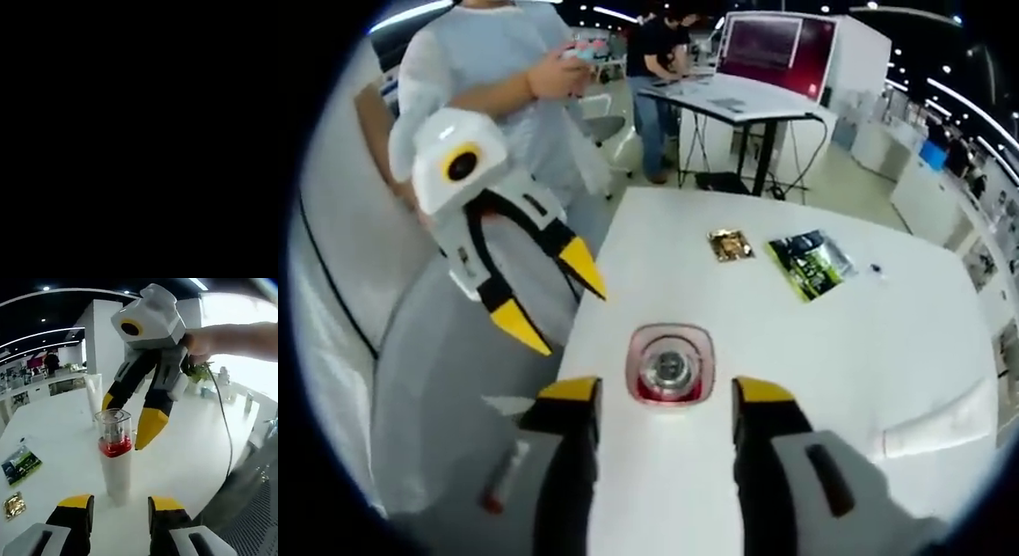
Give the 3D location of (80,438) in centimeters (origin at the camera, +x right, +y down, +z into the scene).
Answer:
(-18.7, 6.6, 39.6)

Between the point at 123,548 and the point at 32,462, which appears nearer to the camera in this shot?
the point at 123,548

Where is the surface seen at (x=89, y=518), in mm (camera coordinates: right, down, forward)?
(-31, 67, 65)

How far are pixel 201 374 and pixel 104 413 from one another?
101.9 cm

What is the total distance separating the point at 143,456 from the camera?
33.3 centimetres

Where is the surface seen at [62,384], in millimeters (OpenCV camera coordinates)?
(-1852, -874, 2879)

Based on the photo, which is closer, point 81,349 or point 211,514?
point 211,514

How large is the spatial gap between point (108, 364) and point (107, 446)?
2.90 m

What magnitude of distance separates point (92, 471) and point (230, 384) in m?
1.07

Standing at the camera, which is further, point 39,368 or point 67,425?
point 39,368

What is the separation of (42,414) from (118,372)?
0.62 m

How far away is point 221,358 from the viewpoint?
1929 millimetres

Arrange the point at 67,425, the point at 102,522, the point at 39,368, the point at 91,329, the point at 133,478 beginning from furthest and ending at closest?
the point at 39,368 > the point at 91,329 > the point at 67,425 > the point at 133,478 > the point at 102,522

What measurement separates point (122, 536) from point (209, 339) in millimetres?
324

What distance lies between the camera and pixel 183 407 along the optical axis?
681 millimetres

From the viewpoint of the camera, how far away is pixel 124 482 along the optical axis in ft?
0.61

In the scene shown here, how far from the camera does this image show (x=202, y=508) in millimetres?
193

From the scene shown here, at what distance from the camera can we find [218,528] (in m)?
0.15

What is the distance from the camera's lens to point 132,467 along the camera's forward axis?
295 mm

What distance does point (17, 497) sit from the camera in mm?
163

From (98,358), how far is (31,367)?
3086 millimetres

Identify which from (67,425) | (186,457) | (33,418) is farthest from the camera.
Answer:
(33,418)

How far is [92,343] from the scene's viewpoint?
2.42 m
